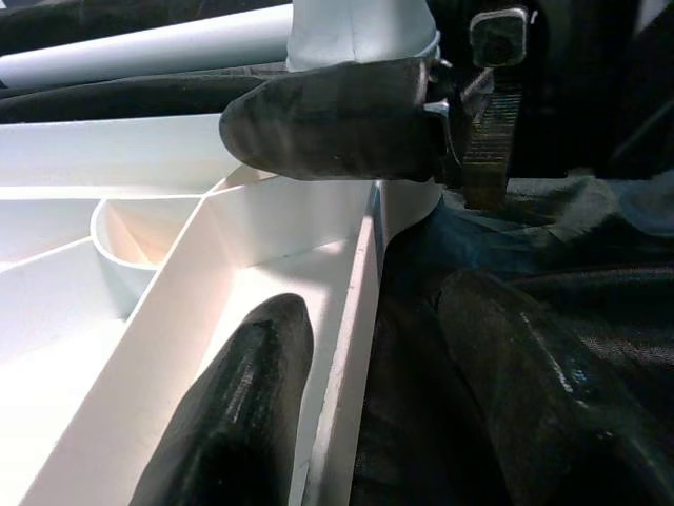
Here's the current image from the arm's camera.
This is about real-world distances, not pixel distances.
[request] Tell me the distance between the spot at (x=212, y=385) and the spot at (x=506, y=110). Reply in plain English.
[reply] The segment joining the spot at (x=212, y=385) and the spot at (x=506, y=110) has a length of 8.4 cm.
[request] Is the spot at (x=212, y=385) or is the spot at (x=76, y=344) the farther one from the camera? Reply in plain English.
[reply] From the camera's viewpoint, the farther of the spot at (x=212, y=385) and the spot at (x=76, y=344) is the spot at (x=76, y=344).
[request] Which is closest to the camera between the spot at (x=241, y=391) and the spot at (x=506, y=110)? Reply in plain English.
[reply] Measured from the camera, the closer of the spot at (x=241, y=391) and the spot at (x=506, y=110) is the spot at (x=241, y=391).
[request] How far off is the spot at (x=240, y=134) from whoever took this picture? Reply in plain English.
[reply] Looking through the camera, the spot at (x=240, y=134) is about 13.5 cm away.
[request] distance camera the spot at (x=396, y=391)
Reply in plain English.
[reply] Measured from the camera, the spot at (x=396, y=391) is 11.6 cm away.
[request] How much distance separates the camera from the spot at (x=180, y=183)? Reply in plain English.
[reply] From the viewpoint of this photo, the spot at (x=180, y=183) is 20.8 cm away.
